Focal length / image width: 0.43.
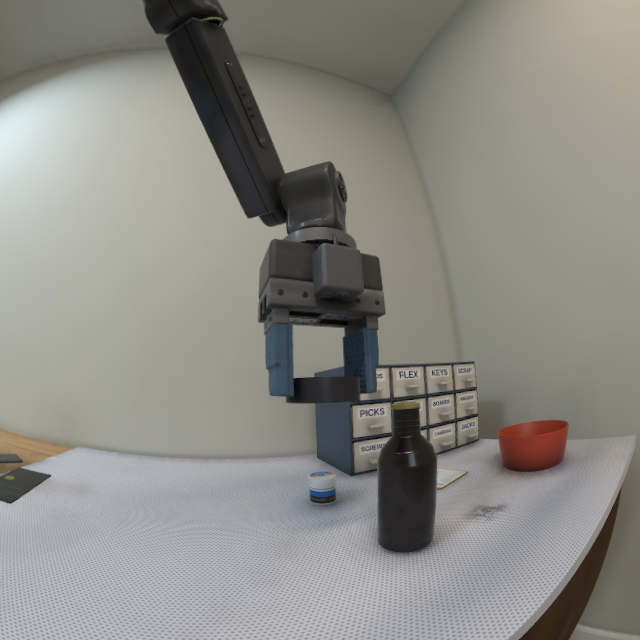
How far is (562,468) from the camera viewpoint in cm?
25.4

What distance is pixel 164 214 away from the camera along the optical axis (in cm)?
64.9

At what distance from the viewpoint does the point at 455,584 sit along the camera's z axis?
0.117 metres

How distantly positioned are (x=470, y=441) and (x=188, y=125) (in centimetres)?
131.4

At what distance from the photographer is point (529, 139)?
1.874 ft

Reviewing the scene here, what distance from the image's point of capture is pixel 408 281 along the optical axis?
89.4 centimetres

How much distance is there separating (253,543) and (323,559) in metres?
0.074

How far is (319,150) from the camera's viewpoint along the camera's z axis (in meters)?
0.920

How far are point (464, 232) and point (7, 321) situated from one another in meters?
1.502

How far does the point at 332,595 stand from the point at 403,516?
0.090 meters

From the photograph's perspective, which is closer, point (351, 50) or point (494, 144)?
point (494, 144)

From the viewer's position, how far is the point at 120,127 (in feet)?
2.121

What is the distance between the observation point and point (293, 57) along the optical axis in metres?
1.038

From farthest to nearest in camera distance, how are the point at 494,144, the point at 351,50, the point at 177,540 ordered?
the point at 351,50
the point at 494,144
the point at 177,540

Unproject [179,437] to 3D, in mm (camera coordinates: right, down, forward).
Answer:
(-320, 268, 536)

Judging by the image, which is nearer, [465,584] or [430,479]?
[465,584]

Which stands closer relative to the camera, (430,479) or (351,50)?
(430,479)

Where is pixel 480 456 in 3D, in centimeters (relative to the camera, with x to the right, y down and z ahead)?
(31.7, 27.0, 43.7)

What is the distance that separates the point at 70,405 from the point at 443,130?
5.336ft

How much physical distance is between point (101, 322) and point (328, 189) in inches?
24.66

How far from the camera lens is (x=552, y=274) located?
0.569 meters

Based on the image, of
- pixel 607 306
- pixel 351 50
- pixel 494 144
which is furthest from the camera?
pixel 351 50

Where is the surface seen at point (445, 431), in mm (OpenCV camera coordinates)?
(276, 245, 532)
